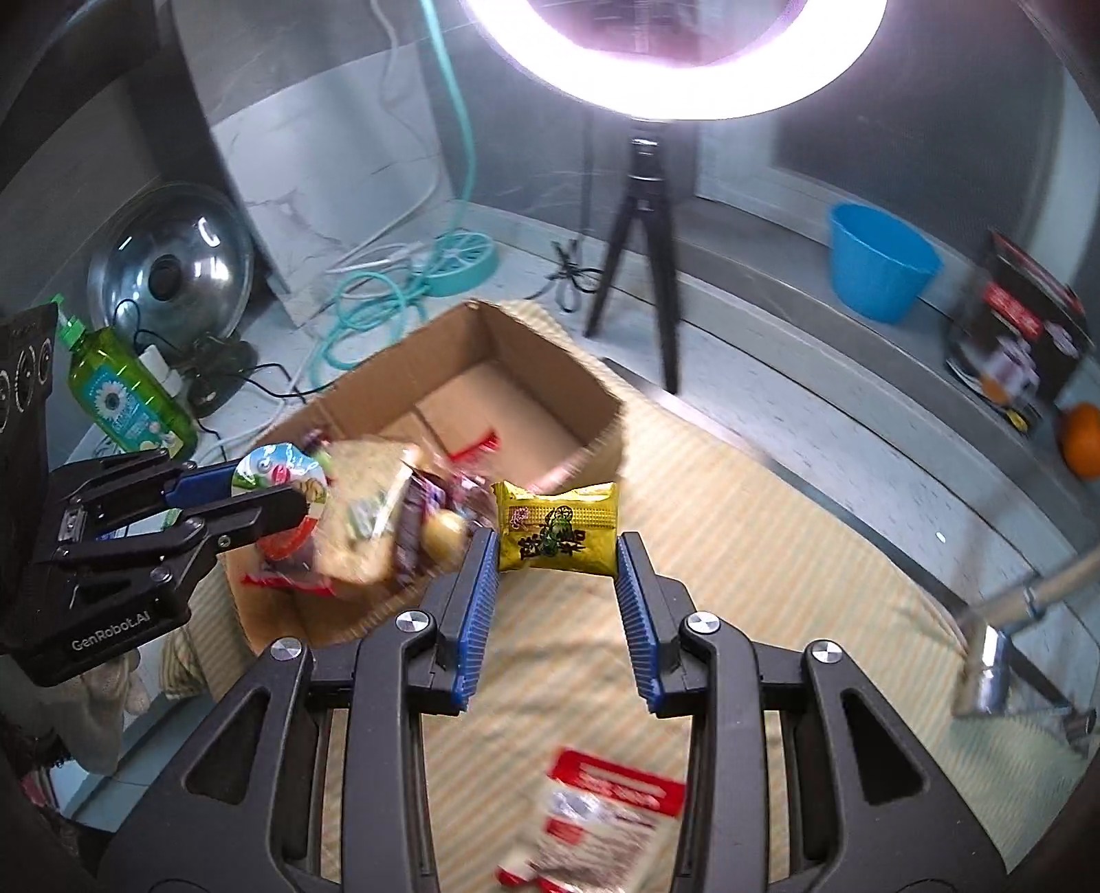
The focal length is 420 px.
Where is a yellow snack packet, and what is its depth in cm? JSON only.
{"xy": [567, 532], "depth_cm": 11.6}
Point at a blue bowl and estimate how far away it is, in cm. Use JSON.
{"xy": [884, 262], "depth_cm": 22.4}
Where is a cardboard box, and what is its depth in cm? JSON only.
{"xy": [471, 373], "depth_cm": 34.5}
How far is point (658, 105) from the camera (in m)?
0.194
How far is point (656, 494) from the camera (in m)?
0.271
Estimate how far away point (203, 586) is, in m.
0.260
